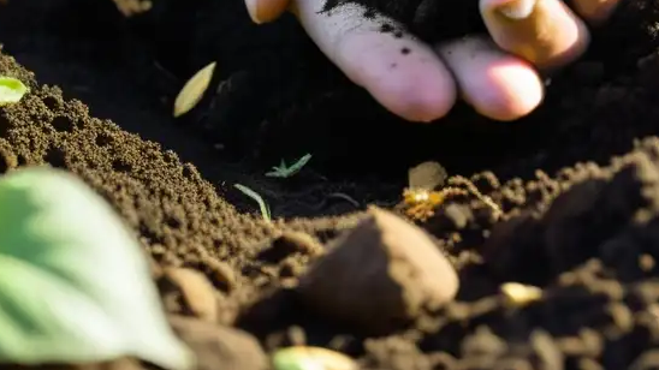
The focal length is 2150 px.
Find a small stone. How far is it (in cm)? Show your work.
Position in the image: (379, 276)
Edges: (296, 292), (449, 263)
Size in the image = √((449 − 296)² + (292 − 263)²) = 156 px
Real size ≈ 3.7 cm
Depth = focal length × real size ÷ size in the image = 2150 × 3.7 ÷ 156 = 51.0 cm
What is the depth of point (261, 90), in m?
0.645
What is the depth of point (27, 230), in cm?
46.7
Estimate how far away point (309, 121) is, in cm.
62.5
